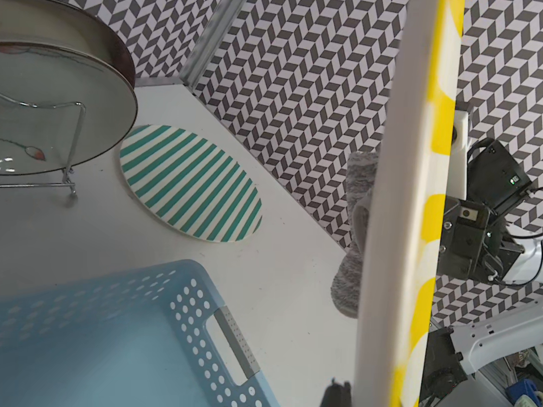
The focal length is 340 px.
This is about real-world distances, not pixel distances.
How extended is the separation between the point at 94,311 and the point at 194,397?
0.145m

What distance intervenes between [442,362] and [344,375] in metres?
0.165

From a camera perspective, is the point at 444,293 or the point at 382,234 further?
the point at 444,293

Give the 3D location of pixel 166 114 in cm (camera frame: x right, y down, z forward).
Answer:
(-20.8, -17.3, 74.4)

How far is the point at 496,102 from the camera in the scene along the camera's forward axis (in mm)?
598

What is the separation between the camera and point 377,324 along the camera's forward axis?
61mm

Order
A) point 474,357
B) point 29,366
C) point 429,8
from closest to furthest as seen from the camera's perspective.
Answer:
1. point 429,8
2. point 29,366
3. point 474,357

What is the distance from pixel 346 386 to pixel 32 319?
34.0 centimetres

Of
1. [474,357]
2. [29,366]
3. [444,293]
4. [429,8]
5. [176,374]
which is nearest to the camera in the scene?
[429,8]

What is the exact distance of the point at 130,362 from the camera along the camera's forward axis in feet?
1.332

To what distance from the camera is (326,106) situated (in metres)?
0.745

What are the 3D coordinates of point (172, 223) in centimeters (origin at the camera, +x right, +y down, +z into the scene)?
(-14.8, 3.0, 56.6)

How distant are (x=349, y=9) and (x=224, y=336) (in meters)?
0.608

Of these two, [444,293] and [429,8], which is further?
[444,293]

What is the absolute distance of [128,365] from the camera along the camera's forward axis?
403mm

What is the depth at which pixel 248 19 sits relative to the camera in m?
0.744

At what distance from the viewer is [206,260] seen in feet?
1.832

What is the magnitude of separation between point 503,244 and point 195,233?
45.0cm

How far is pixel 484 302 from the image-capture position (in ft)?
2.412

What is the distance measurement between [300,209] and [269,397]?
1.628 ft

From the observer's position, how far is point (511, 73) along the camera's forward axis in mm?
573

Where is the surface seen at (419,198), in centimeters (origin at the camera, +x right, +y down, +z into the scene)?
(2.8, -0.1, 5.9)

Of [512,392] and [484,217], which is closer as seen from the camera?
[484,217]
